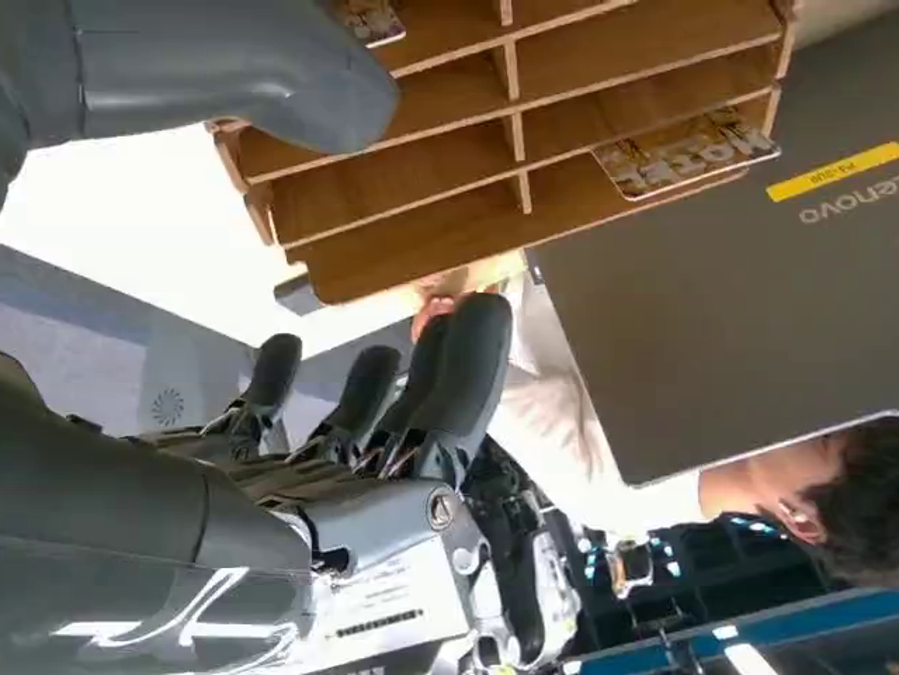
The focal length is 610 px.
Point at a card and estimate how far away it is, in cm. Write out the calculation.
Location: (656, 162)
Opposite edges: (610, 176), (759, 129)
Apparent span = sqrt((759 - 610)^2 + (176 - 129)^2) = 156 px
Real span ≈ 5.4 cm
Distance from the camera = focal length * real span / apparent span = 610 * 5.4 / 156 = 21.1 cm
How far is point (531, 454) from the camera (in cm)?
86.4
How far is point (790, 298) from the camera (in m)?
0.325
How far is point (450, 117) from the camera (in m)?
0.210
